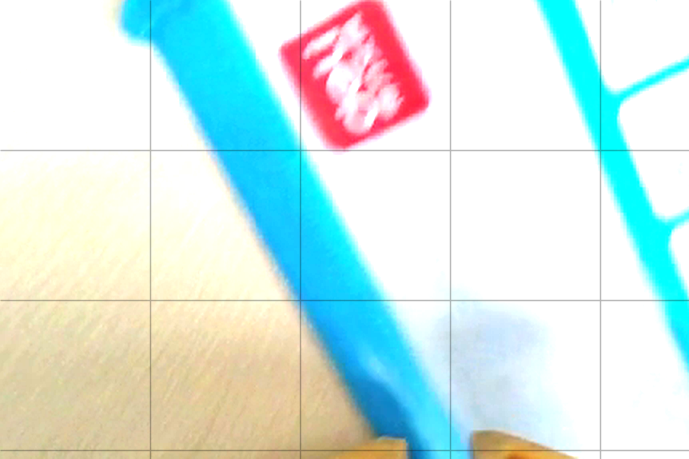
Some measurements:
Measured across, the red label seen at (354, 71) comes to 1.7 cm.
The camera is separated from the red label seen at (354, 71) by 8.9 cm.
